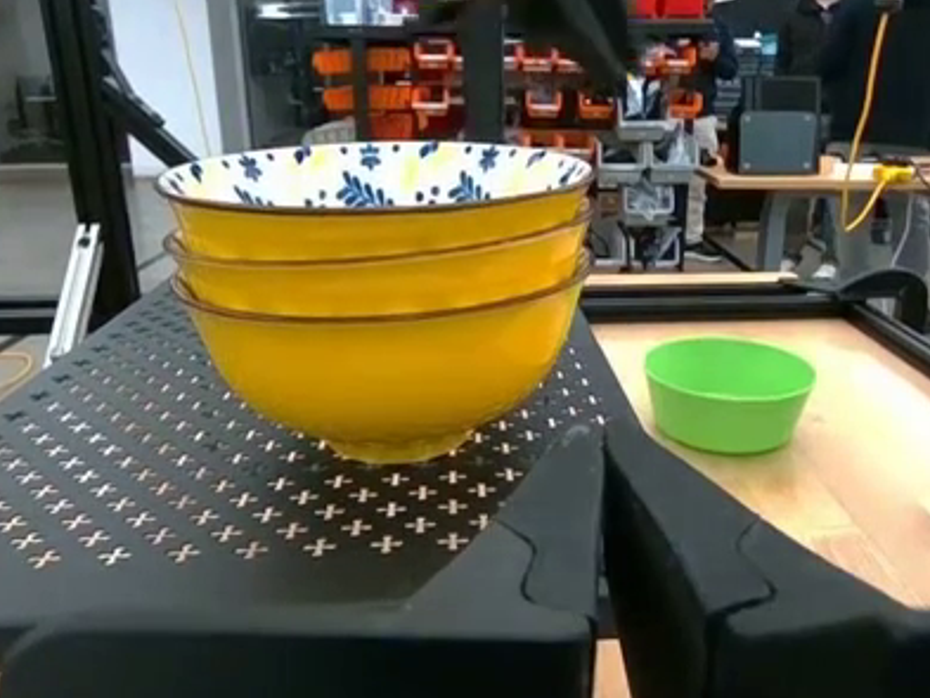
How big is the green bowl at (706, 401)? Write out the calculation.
Real span ≈ 10.5 cm
Edges: (651, 396), (808, 396)
Apparent span = 808 - 651 = 157 px
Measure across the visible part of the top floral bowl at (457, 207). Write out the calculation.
Real span ≈ 10.1 cm
Edges: (175, 209), (586, 188)
Apparent span = sqrt((586 - 175)^2 + (209 - 188)^2) = 412 px
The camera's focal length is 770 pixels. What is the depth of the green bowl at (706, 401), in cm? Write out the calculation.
Depth = focal length * real span / apparent span = 770 * 10.5 / 157 = 51.5 cm
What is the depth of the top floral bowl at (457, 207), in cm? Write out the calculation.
Depth = focal length * real span / apparent span = 770 * 10.1 / 412 = 18.9 cm
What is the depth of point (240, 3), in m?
4.421
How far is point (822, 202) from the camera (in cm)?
314.9
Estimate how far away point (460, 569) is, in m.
0.064
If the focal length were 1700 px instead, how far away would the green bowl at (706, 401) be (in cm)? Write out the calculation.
Depth = focal length * real span / apparent span = 1700 * 10.5 / 157 = 113.7 cm
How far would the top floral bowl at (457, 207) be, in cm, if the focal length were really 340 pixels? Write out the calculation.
Depth = focal length * real span / apparent span = 340 * 10.1 / 412 = 8.3 cm
